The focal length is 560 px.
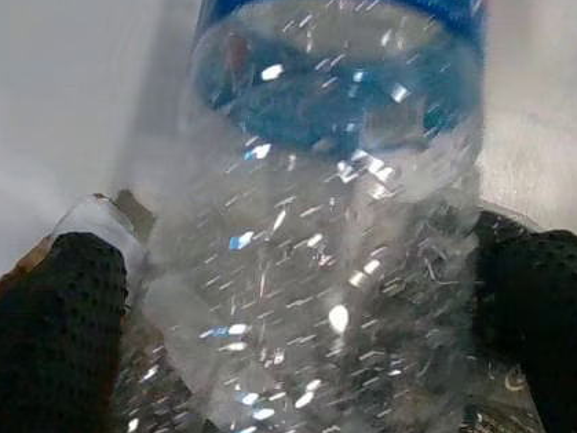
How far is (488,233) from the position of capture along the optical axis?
9.4 cm

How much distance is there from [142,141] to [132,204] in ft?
0.047

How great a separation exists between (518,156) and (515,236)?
41 millimetres

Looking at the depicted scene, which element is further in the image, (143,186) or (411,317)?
(143,186)

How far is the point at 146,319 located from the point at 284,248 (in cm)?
2.3

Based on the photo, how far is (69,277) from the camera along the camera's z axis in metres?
0.077

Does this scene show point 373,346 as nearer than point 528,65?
Yes

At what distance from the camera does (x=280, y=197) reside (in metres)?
0.080

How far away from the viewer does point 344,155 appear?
7.8 cm

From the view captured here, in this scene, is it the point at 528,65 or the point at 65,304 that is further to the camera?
the point at 528,65

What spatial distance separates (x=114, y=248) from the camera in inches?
3.61

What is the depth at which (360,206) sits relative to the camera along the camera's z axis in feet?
0.256

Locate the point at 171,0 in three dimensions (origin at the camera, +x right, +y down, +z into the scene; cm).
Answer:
(-2.7, -4.9, 12.5)

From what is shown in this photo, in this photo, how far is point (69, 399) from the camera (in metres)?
0.072

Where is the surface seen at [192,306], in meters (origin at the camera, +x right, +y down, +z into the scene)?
(-0.014, 0.013, 0.078)

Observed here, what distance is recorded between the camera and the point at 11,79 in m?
0.122

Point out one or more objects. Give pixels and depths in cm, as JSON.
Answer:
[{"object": "bottle", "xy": [316, 298], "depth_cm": 7.6}]
